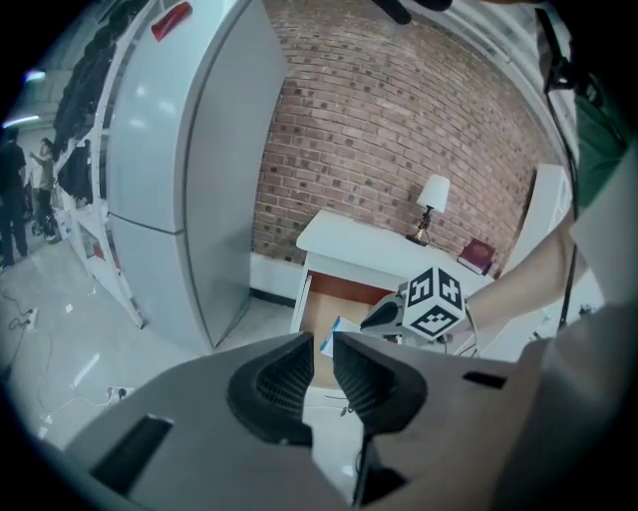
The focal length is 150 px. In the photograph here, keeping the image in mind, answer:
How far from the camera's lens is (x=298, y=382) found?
8.1cm

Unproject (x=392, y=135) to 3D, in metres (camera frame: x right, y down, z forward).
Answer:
(0.391, -0.677, 0.652)

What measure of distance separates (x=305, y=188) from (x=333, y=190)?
160 millimetres

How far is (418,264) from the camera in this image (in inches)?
17.10

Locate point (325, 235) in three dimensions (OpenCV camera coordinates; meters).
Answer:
(0.011, -0.062, 0.422)

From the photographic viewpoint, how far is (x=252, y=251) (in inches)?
39.02

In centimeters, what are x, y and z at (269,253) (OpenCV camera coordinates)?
(-35.5, -2.7, 99.0)

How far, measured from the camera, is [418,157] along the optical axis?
2.252 ft

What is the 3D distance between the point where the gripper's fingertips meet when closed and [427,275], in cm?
16.4

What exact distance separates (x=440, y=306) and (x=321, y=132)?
3.006 ft

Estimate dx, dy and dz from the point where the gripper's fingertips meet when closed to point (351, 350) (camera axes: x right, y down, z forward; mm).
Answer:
(10, 5, -27)

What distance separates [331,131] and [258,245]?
823mm

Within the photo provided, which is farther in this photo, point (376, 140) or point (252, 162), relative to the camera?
point (376, 140)

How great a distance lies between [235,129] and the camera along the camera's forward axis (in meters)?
0.402

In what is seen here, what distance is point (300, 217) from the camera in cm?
88.0

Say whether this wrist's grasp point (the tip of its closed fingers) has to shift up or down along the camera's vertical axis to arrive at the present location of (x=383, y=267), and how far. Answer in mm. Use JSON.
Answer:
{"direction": "up", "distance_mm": 28}

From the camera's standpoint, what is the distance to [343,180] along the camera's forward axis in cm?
78.1

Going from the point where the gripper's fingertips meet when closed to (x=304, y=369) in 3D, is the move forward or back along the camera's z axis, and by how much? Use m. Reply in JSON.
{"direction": "back", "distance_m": 0.021}

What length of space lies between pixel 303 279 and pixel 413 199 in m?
0.824

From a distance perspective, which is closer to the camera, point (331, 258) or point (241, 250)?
point (331, 258)

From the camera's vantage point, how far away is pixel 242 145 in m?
0.485

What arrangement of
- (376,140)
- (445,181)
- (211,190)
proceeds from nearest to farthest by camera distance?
(211,190)
(445,181)
(376,140)

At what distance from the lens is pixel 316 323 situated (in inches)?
17.61

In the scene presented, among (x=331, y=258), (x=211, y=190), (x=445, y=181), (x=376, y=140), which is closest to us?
(x=331, y=258)

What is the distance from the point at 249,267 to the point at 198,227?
0.602m

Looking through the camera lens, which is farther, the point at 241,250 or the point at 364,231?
the point at 241,250

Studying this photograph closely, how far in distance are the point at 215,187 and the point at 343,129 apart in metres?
0.698
